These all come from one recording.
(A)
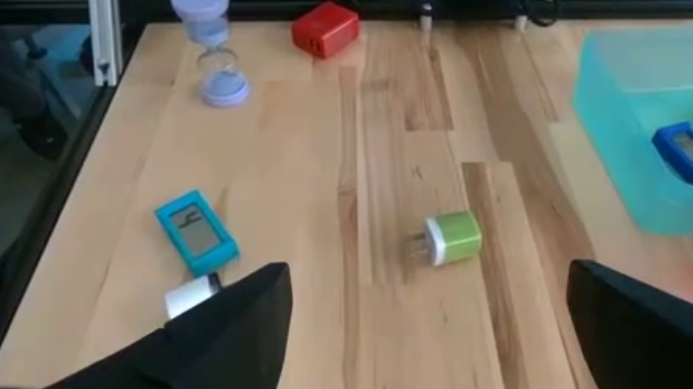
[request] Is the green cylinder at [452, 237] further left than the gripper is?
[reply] No
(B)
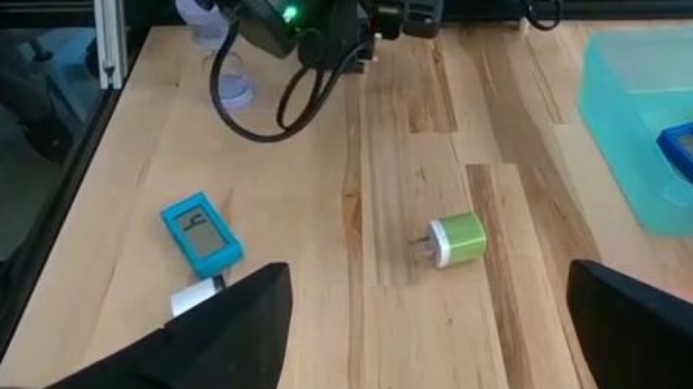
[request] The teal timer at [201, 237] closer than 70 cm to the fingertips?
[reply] Yes
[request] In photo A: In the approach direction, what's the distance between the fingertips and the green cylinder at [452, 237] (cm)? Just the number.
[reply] 21.9
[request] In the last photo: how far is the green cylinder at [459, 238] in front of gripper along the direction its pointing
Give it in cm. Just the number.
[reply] 21.9
